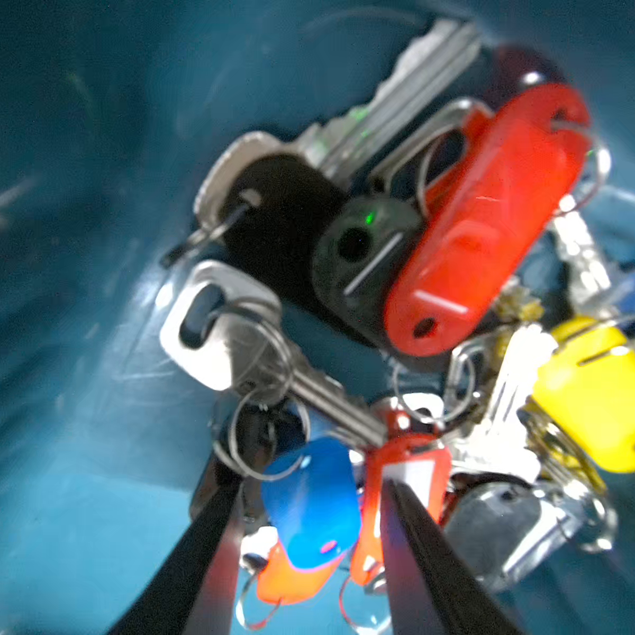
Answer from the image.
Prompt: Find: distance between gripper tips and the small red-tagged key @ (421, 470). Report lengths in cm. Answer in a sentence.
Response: It measures 3.4 centimetres.

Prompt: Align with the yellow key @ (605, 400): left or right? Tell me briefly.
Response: Right, that's it.

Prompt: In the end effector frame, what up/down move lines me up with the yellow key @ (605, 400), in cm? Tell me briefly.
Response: Should be 3.5 centimetres up.

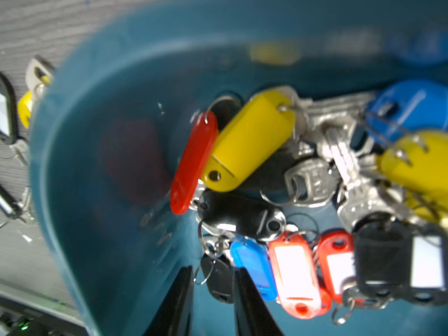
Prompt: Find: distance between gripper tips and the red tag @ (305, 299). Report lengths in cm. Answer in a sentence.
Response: It measures 5.8 centimetres.

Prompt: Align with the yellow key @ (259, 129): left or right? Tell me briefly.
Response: Right, that's it.

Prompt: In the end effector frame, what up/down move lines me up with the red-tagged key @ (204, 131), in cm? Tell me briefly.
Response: Should be 6.5 centimetres up.

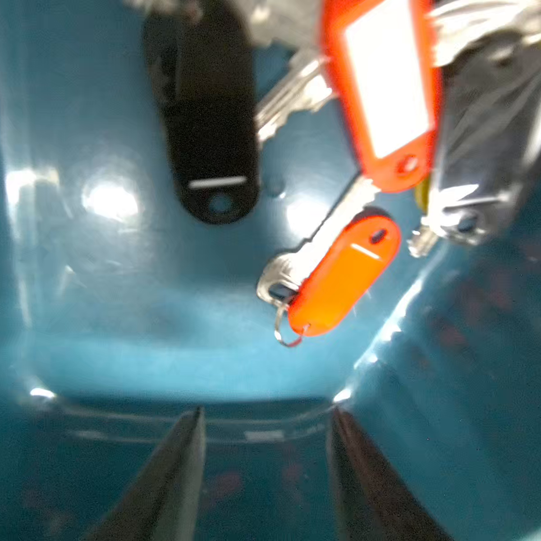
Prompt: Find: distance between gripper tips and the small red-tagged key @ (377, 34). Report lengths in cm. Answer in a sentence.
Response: It measures 10.3 centimetres.

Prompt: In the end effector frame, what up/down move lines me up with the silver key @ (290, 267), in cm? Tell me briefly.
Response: Should be 4.3 centimetres up.

